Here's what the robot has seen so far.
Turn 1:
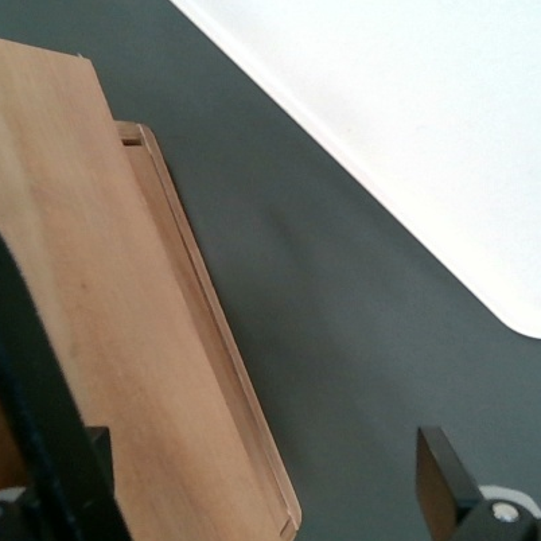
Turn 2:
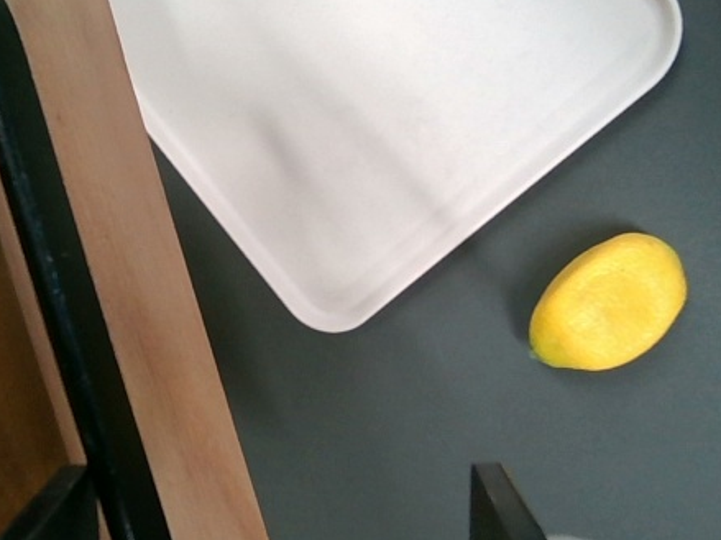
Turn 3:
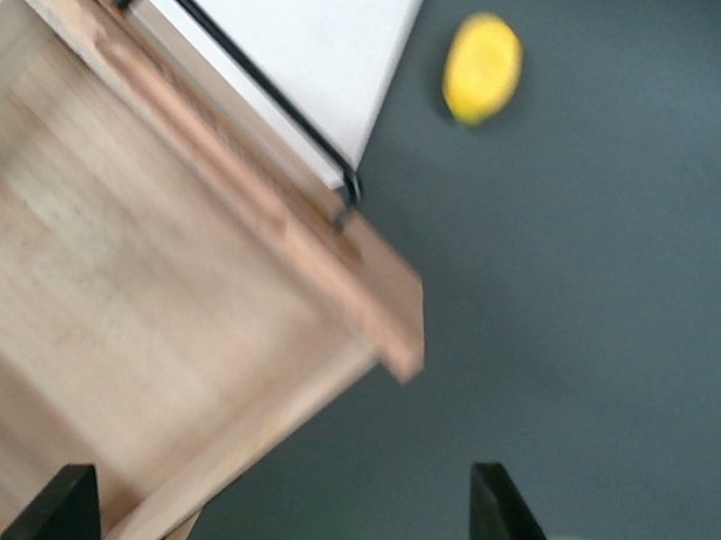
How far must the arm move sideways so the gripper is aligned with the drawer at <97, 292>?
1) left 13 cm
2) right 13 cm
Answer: 1
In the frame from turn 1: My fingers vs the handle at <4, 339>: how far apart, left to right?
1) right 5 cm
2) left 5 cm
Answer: 2
